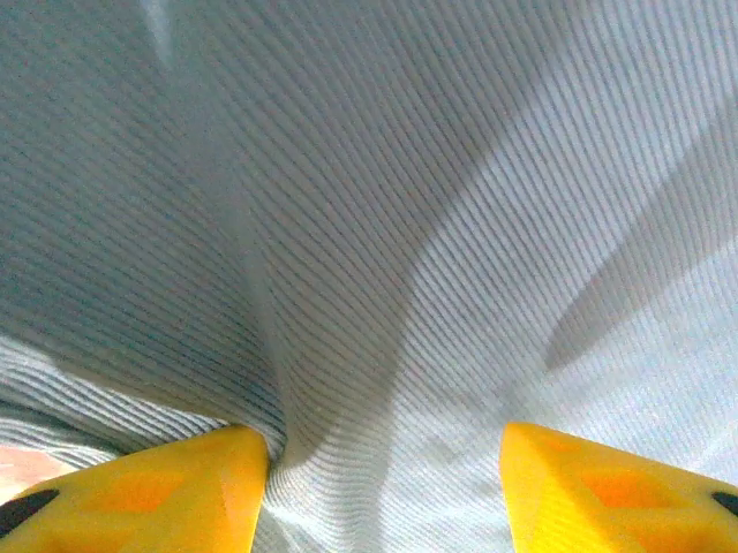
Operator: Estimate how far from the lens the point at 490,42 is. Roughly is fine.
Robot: 0.06 m, roughly.
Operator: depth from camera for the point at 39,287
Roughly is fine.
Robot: It's about 0.07 m away.
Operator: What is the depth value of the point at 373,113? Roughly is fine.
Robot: 0.06 m, roughly.
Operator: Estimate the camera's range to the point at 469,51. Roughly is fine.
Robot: Maybe 0.06 m.
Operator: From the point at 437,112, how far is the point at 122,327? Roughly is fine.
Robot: Straight line: 0.06 m.
